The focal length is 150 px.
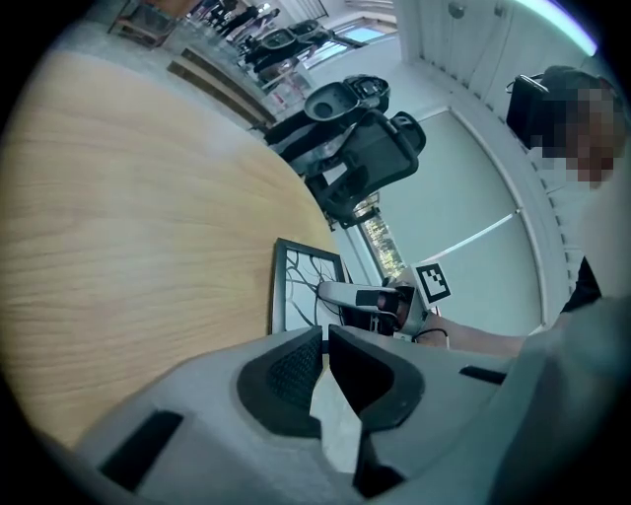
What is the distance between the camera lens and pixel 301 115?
3.251 feet

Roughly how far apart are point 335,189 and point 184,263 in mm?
897

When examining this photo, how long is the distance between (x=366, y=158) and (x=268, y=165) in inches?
28.24

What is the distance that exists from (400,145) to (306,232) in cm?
72.9

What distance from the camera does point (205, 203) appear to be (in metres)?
0.135

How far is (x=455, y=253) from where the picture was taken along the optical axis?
134.4 cm

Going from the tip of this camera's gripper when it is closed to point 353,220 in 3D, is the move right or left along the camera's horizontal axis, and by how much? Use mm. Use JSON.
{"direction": "right", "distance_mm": 265}

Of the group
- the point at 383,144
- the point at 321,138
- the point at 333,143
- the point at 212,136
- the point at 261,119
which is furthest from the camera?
the point at 261,119

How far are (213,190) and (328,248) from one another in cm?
30.4

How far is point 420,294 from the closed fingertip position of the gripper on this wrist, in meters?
0.128

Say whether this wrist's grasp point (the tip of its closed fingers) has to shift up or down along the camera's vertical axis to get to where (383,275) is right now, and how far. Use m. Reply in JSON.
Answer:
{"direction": "down", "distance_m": 0.224}

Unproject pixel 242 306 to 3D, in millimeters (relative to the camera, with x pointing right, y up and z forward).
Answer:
(-78, -54, 136)

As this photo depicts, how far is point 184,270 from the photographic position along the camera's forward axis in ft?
0.327

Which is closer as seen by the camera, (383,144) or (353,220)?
(383,144)

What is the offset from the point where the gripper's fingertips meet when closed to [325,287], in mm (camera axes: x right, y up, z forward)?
(1, 7, 89)

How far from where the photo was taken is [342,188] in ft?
2.924

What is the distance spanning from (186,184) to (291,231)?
0.179 m

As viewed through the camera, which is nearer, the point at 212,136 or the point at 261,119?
the point at 212,136

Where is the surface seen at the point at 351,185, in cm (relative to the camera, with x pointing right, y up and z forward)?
(20.1, 41.7, 86.6)

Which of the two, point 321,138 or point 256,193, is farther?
point 321,138

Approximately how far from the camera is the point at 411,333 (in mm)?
160

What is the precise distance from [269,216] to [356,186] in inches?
30.43

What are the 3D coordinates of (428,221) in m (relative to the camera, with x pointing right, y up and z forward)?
(1.264, 0.367, 1.480)

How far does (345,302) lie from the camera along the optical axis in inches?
7.44

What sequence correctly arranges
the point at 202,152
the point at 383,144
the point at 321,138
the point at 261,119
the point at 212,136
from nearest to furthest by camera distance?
1. the point at 202,152
2. the point at 212,136
3. the point at 383,144
4. the point at 321,138
5. the point at 261,119

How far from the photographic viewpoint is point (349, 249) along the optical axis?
5.344 ft

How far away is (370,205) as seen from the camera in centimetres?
155.7
